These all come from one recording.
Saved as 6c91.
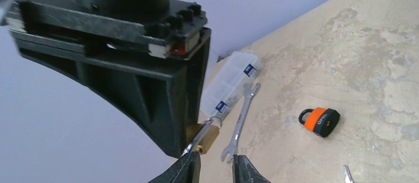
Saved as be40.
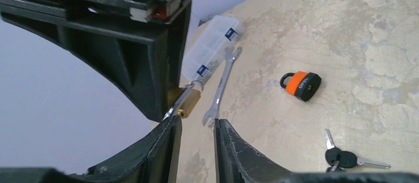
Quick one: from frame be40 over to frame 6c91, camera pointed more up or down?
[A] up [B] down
[A]
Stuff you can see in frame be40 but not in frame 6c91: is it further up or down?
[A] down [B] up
[A]
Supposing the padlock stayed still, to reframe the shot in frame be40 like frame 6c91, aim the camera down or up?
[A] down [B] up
[B]
